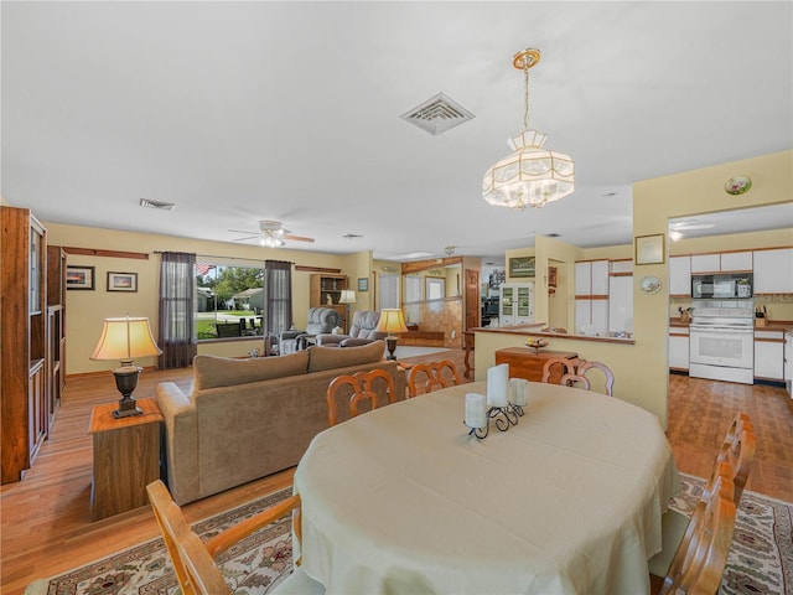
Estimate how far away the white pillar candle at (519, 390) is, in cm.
180.0
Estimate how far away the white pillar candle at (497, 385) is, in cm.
163.8
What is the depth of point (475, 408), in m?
1.453
